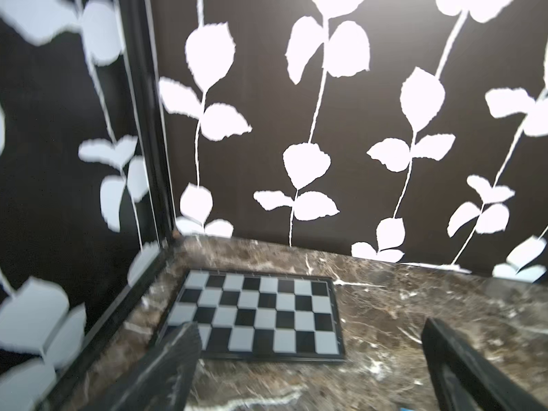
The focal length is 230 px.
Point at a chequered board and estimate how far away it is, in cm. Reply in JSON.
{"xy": [268, 317], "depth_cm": 37.1}
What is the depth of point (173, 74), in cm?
41.7
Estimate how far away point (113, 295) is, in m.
0.415
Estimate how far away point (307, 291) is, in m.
0.425
